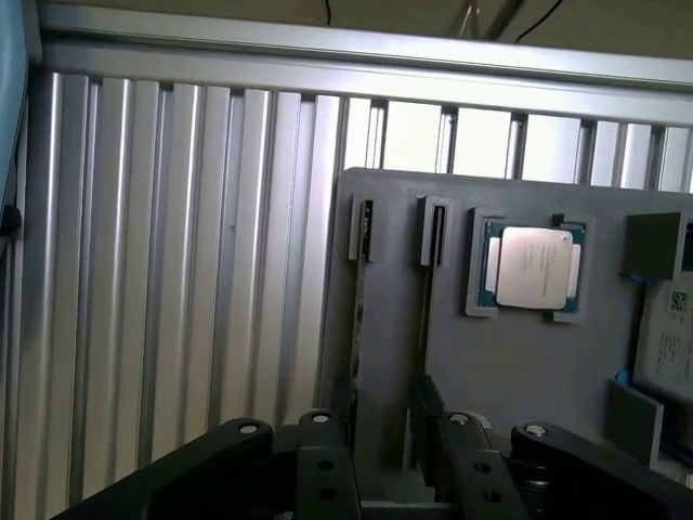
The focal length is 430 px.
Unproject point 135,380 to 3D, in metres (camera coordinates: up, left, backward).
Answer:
(-0.068, 0.123, -0.248)

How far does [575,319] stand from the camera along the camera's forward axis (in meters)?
0.226

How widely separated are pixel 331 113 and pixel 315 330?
0.124 m

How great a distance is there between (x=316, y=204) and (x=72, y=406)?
0.187 metres

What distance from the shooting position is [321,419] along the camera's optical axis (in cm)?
11.1

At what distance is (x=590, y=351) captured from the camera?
0.238m

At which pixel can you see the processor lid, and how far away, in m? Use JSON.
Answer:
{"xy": [530, 268], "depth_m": 0.222}

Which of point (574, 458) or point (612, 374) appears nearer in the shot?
point (574, 458)

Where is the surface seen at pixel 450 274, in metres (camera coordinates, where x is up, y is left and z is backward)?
(-0.005, -0.058, -0.235)

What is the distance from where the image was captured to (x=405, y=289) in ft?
0.776

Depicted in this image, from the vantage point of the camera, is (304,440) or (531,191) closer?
(304,440)

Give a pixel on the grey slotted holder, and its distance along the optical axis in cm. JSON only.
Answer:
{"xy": [519, 368], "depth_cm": 23.9}

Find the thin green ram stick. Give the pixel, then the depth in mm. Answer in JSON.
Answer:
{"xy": [429, 293], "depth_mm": 229}

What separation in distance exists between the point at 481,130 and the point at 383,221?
0.251 feet

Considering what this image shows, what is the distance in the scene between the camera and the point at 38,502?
0.251 meters

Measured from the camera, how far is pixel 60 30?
0.237 metres

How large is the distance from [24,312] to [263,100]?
187mm

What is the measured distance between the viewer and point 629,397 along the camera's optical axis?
22.1cm

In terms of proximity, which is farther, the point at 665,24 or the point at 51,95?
the point at 665,24

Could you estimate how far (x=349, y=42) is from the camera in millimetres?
236
